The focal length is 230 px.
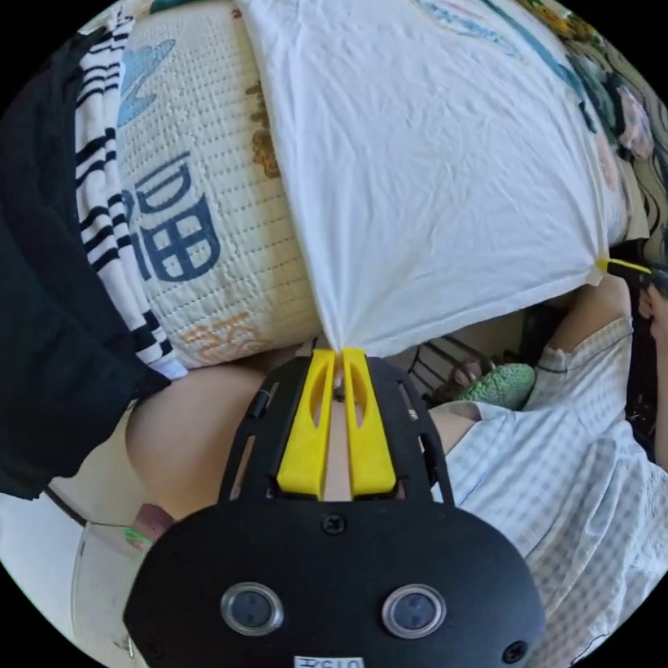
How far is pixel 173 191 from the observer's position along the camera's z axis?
0.412 ft

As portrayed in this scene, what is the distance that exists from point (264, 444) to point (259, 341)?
15.0cm

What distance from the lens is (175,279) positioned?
15.2 cm

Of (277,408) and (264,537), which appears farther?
(277,408)

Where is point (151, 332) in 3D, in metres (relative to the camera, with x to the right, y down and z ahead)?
(-0.152, -0.003, 0.156)

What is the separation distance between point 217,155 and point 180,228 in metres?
0.06

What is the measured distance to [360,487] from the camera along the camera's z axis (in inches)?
2.29

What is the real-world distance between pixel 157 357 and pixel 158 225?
0.11 meters

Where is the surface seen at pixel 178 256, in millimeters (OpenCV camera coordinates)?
(-118, -59, 145)

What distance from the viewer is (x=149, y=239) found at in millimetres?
133

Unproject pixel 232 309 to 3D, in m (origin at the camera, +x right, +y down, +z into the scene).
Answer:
(-0.086, -0.021, 0.182)

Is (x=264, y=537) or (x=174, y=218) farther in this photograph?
(x=174, y=218)

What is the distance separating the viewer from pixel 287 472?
6.3cm

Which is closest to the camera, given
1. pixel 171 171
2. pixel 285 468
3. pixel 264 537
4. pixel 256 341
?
pixel 264 537

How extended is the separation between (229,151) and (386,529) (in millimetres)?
217

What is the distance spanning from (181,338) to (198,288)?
0.05 metres

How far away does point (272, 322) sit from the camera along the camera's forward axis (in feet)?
0.66

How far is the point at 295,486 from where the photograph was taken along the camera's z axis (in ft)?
0.20

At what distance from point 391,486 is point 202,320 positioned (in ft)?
0.61

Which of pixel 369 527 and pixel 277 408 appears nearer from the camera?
pixel 369 527

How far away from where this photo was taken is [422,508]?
45 millimetres

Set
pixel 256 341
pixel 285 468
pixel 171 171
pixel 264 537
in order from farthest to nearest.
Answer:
pixel 256 341, pixel 171 171, pixel 285 468, pixel 264 537

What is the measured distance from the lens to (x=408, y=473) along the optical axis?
60 millimetres
